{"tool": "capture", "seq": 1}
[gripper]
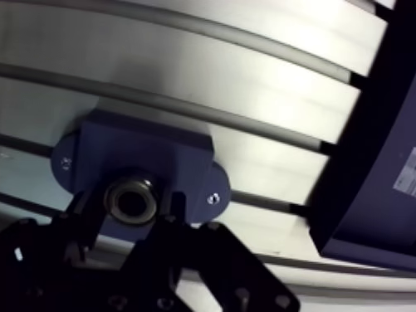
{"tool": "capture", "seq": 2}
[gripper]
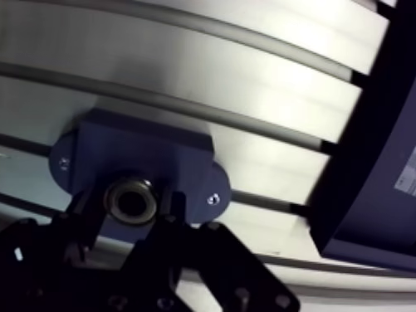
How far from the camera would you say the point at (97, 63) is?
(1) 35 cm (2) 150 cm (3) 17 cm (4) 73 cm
3
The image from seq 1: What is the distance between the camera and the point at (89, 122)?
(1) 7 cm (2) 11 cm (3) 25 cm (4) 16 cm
4
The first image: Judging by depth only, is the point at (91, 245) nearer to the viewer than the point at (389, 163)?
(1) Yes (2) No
1
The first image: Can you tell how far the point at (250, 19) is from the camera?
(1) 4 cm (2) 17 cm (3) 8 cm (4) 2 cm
2
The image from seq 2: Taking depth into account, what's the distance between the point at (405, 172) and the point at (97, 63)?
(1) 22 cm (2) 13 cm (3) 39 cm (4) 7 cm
1
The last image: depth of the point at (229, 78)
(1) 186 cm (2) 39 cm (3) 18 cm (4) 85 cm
3
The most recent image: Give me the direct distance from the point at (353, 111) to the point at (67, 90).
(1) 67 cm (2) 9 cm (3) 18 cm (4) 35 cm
3
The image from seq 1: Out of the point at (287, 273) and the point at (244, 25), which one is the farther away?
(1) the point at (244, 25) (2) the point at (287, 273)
2
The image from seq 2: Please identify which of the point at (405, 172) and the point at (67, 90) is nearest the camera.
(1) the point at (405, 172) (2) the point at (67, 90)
2
